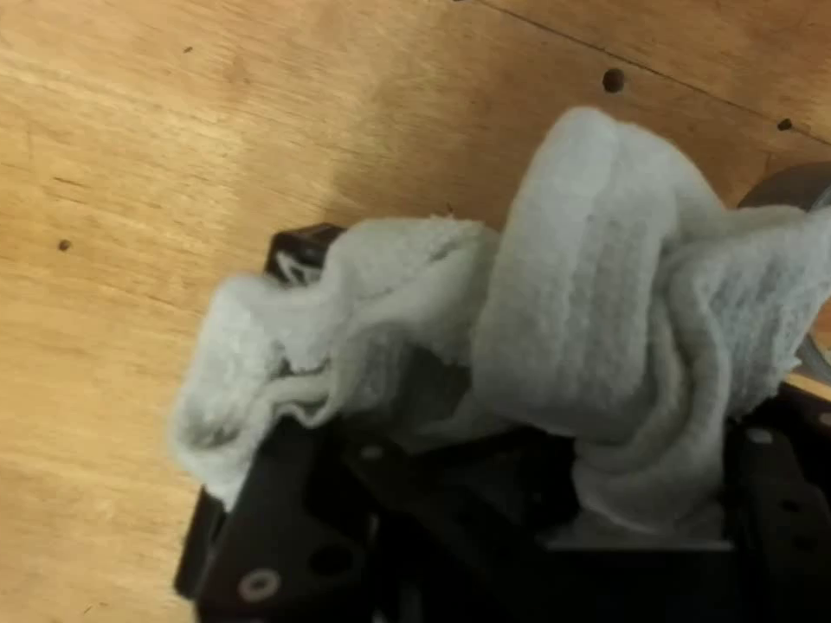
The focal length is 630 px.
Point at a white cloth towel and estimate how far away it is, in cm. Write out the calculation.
Pixel: (622, 317)
Opposite edges: (217, 294), (804, 333)
Span in pixels = sqrt((804 - 217)**2 + (333 - 294)**2) = 588 px
Real span ~ 11.3 cm
Depth = focal length * real span / span in pixels = 630 * 11.3 / 588 = 12.1 cm
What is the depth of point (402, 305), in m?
0.12
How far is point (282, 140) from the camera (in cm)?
24.8
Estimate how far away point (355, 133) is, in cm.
25.0
